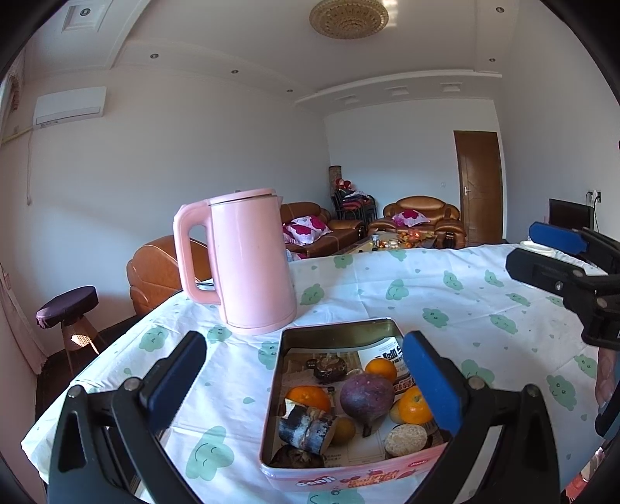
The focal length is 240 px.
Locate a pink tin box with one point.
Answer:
(345, 478)

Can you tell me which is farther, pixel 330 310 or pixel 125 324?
pixel 125 324

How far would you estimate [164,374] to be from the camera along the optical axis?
2.75 inches

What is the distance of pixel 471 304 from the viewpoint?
36.1 centimetres

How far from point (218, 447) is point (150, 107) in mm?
2889

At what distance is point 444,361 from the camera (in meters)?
0.077

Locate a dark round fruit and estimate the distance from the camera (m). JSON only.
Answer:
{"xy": [329, 369], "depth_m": 0.249}

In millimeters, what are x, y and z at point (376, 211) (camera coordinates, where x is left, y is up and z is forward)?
(-1408, 1033, 4374)

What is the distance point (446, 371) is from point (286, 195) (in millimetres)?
3760

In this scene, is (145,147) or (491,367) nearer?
(491,367)

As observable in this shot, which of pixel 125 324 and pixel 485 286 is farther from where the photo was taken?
pixel 125 324

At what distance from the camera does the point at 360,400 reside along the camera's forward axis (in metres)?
0.177

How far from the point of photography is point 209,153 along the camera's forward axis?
2473 mm

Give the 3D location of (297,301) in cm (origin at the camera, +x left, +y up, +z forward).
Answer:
(1.3, -7.5, 48.2)

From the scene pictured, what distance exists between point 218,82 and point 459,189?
4238 millimetres

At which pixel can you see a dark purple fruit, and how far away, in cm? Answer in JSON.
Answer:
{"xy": [366, 395], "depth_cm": 17.8}

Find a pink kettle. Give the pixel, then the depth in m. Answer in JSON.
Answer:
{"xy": [248, 267], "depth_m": 0.360}

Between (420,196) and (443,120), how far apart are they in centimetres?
161.3

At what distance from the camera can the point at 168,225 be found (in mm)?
2172

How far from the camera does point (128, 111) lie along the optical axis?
59.95 inches

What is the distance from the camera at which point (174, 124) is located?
202.0cm
